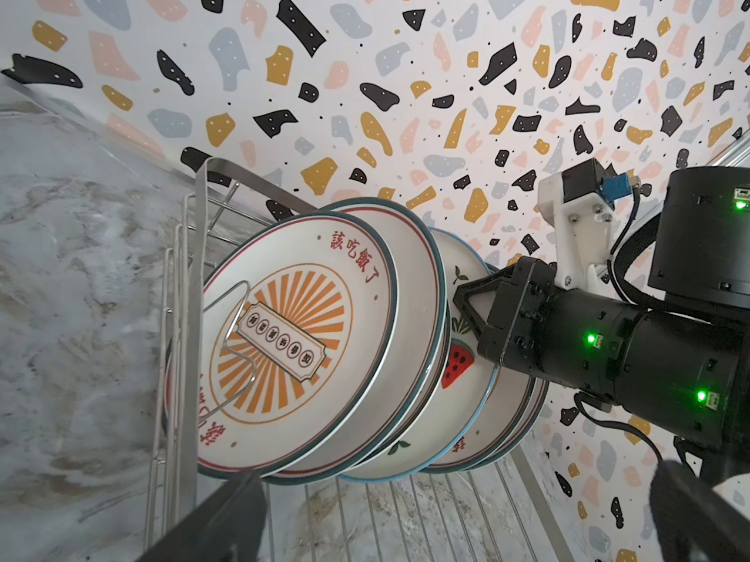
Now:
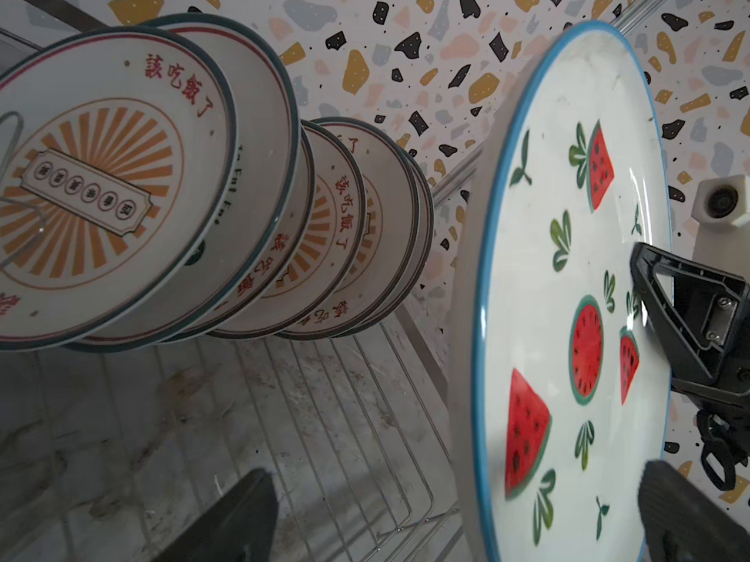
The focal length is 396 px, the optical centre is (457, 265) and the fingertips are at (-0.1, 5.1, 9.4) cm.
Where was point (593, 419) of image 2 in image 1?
out of view
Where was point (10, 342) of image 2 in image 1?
[218, 470]
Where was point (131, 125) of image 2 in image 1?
[316, 286]
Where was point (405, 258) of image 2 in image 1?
[525, 396]
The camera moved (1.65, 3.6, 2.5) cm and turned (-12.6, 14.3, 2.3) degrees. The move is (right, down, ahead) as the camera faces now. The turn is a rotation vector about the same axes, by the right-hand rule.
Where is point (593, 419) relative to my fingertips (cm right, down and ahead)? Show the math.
Same point in image 1: out of view, so can't triangulate
Depth ≈ 16.6 cm
Right of the camera ≈ 5.7 cm
Down from the camera ≈ 6.0 cm
Offset = (right, down, depth) - fingertips = (5.7, 6.0, 16.6) - (-0.1, 5.1, 9.4) = (5.8, 0.9, 7.2) cm
Would the fingertips close on that exact spot? no
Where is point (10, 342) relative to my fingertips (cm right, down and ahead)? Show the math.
Same point in image 1: (218, 470)
Lens distortion: small
With the camera's turn undone = (218, 470) rotated by (12.6, -14.3, -2.3) degrees = (99, 410)
Shift in x = 99 - 10 = 89 px
Pixels from centre = 99 - 457 = -358 px
Depth = (focal length × move right - pixels from centre × move ahead) / shift = (396 × 1.65 - (-358) × 2.5) / 89 = (653.4 - (-895)) / 89 = 1548.4 / 89 = 17.4 cm
Right of the camera ≈ -19.7 cm
Down from the camera ≈ 3.1 cm
Offset = (right, down, depth) - fingertips = (-19.7, 3.1, 17.4) - (-0.1, 5.1, 9.4) = (-19.6, -2.0, 8.0) cm
Would the fingertips close on that exact spot? no
